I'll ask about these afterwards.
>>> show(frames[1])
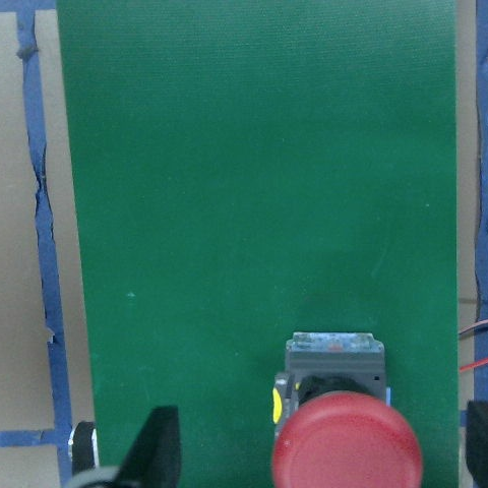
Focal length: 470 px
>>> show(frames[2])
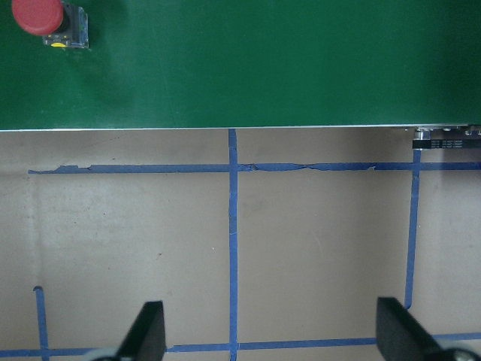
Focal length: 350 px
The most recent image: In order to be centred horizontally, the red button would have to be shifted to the right.
